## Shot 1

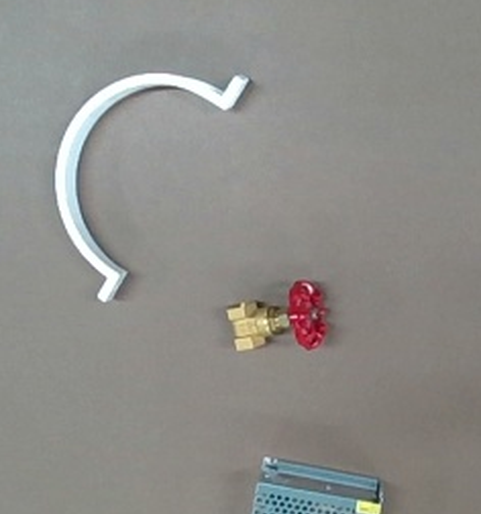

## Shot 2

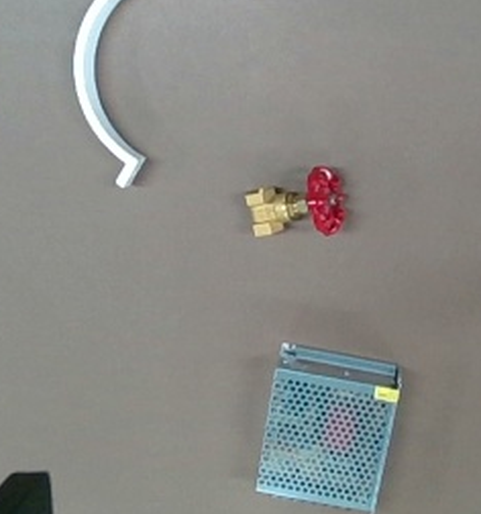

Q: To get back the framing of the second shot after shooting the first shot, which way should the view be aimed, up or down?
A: Down
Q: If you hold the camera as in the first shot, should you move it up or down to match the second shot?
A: Down
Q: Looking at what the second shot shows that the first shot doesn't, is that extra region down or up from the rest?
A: Down
